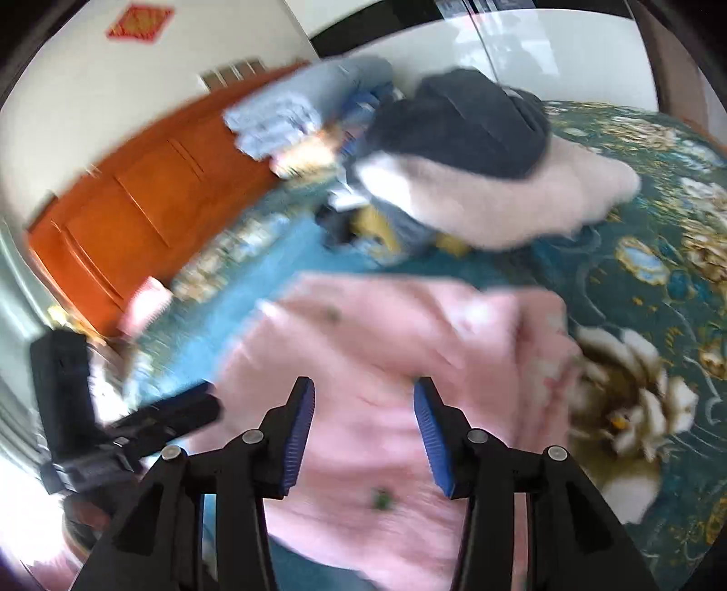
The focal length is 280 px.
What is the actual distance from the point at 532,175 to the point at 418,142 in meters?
0.119

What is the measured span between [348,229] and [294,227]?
0.872 ft

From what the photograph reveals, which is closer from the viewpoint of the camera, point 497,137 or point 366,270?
point 497,137

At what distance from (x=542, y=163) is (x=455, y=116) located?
101 millimetres

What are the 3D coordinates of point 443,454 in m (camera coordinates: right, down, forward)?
(0.025, 0.043, 0.074)

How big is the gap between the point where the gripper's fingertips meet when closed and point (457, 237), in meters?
0.213

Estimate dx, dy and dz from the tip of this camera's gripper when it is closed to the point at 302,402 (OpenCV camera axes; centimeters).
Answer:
(-2.4, -0.3, -3.0)

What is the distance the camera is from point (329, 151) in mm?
912

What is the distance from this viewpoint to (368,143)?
264 mm

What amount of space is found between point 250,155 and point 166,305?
0.740 metres

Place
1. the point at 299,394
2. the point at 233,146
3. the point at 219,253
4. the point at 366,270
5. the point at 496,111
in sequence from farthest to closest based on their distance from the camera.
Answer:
1. the point at 233,146
2. the point at 219,253
3. the point at 366,270
4. the point at 496,111
5. the point at 299,394

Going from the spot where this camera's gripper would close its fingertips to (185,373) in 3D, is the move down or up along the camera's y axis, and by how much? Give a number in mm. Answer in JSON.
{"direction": "down", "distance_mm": 69}

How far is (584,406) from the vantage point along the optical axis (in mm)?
140

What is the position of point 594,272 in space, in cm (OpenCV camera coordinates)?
(23.5, -4.1, 20.8)

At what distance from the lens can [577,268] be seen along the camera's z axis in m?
0.222

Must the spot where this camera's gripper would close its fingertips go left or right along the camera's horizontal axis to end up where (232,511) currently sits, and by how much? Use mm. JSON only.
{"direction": "left", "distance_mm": 31}

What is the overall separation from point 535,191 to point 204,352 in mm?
518

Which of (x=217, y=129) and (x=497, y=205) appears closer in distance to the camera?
(x=497, y=205)

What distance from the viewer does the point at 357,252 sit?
16.96 inches

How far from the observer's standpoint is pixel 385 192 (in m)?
0.286

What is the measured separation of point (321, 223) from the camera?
0.497 metres

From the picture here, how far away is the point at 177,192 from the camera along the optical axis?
0.812 metres

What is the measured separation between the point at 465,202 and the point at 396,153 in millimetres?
88

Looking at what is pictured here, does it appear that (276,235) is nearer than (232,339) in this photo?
No

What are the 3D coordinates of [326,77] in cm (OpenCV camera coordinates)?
(-12.7, -82.5, 71.3)

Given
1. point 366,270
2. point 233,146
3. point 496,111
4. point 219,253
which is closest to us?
point 496,111

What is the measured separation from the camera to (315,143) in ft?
2.955
